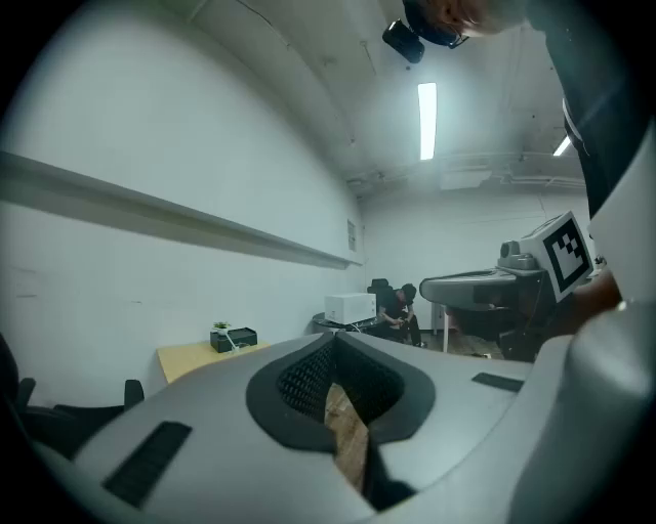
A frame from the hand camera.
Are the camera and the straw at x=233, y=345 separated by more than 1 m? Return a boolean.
false
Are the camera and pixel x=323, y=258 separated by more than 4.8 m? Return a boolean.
false
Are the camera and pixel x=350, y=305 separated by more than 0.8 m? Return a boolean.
true
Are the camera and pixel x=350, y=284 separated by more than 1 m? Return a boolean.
true
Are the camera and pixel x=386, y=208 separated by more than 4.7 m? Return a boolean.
false
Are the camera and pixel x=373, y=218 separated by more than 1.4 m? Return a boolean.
true
